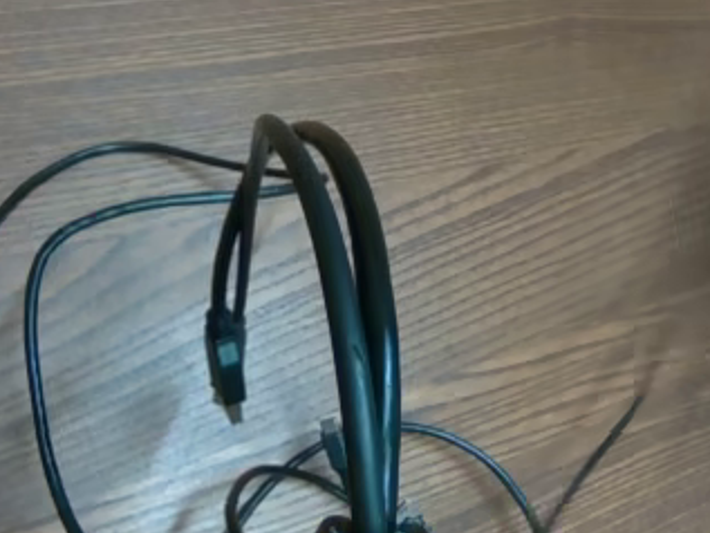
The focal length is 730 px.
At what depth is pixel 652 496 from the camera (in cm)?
44.1

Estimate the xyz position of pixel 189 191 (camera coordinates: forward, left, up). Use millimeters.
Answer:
(397, 89, 40)

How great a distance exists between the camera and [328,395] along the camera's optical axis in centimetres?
38.8

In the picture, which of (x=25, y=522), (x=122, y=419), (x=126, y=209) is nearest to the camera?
(x=25, y=522)

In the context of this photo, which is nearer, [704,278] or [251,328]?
[251,328]

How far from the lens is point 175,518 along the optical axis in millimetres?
342

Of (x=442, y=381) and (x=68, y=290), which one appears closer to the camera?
(x=68, y=290)

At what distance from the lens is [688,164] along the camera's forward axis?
1.792 feet

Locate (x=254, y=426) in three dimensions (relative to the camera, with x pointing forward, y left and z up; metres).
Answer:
(0.369, 0.051, -0.081)

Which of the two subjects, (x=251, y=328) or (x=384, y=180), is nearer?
(x=251, y=328)

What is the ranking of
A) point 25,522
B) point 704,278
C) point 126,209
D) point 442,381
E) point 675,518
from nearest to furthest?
point 25,522, point 126,209, point 442,381, point 675,518, point 704,278

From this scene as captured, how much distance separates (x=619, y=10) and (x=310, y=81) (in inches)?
11.05

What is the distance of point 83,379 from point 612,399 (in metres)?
0.312

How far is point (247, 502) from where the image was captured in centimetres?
35.5

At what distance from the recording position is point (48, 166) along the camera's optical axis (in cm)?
37.5

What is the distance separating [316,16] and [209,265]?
0.181 meters

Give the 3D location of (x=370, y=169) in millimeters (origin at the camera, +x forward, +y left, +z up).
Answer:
(442, -10, 58)

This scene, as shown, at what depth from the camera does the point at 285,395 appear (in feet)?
1.245

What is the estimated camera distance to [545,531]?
407 millimetres

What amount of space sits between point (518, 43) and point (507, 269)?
17.5 cm

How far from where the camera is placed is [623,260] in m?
0.492

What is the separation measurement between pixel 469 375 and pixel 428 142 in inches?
5.89

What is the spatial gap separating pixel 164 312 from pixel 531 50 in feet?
1.059
